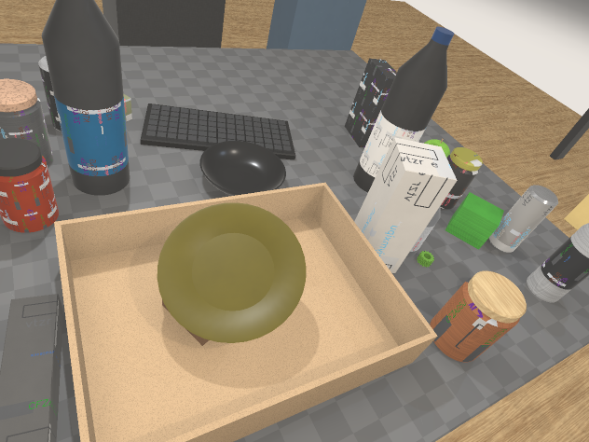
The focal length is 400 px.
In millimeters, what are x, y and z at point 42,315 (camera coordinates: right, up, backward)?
(-282, -106, -443)

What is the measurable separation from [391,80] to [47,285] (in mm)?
702

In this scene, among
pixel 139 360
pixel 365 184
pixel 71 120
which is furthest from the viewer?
pixel 365 184

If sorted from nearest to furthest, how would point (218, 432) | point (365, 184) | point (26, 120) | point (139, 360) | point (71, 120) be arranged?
point (218, 432), point (139, 360), point (71, 120), point (26, 120), point (365, 184)

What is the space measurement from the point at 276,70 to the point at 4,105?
0.706 meters

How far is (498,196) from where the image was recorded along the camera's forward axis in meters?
0.908

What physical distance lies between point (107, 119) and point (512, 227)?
2.305 feet

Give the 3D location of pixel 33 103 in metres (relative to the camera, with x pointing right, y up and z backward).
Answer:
(-0.381, 0.171, -0.578)

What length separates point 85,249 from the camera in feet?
1.756

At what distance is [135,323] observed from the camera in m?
0.498

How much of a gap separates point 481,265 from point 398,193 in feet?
0.990

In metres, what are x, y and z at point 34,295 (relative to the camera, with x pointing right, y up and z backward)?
(-0.327, -0.093, -0.497)

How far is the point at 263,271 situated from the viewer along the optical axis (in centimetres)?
51.1

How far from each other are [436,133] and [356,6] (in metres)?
1.073

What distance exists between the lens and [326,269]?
0.632 m

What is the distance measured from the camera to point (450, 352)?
56.0 cm

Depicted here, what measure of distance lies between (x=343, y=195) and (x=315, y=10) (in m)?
1.294

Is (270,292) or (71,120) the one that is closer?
(270,292)

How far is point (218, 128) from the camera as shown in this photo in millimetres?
814

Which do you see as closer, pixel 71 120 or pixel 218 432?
pixel 218 432

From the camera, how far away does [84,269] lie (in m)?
0.535

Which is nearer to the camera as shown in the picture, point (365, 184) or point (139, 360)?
point (139, 360)

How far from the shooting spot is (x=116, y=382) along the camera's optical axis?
1.459ft
